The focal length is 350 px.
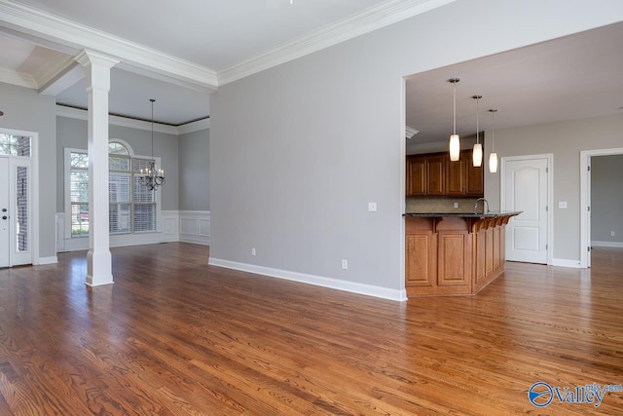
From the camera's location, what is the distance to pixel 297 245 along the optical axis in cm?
508

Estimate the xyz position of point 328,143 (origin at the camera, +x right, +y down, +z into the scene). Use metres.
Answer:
(0.23, -0.86, 4.70)

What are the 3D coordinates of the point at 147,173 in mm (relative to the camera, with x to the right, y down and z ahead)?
(-3868, -803, 8266)

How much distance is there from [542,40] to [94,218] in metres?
5.58

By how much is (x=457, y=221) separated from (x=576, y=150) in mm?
3839

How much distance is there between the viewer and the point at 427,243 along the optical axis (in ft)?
14.4

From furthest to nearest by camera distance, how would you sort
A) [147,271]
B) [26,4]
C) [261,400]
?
[147,271] > [26,4] > [261,400]

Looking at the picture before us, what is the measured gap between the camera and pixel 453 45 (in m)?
3.61

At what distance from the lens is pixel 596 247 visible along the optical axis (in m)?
8.96

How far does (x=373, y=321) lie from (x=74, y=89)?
23.6 feet

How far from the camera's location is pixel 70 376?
2.31 m

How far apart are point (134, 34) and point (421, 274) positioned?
4.89m

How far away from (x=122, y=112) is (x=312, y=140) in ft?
20.5

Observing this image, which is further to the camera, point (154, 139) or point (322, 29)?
point (154, 139)

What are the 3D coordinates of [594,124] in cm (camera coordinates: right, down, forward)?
(507, -150, 628)

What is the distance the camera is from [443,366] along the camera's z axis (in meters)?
2.44

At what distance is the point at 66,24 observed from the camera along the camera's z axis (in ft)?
14.3

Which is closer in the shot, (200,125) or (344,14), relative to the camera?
(344,14)

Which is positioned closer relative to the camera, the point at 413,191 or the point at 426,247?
the point at 426,247

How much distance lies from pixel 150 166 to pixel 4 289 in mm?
5355

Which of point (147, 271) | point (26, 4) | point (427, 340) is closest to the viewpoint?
point (427, 340)

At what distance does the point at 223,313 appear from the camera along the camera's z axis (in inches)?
144

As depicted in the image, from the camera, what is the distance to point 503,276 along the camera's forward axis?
5.60 meters
